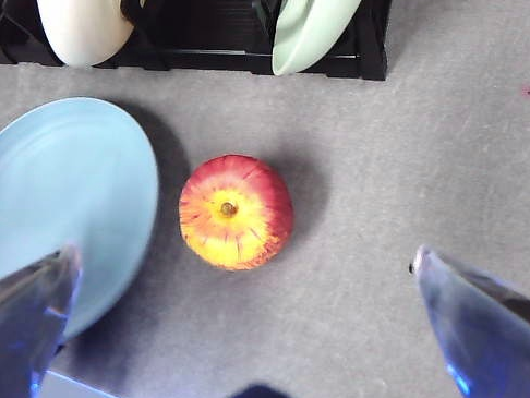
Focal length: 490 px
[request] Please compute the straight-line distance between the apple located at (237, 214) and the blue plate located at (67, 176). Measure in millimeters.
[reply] 195 mm
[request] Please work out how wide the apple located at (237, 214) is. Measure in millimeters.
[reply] 68 mm
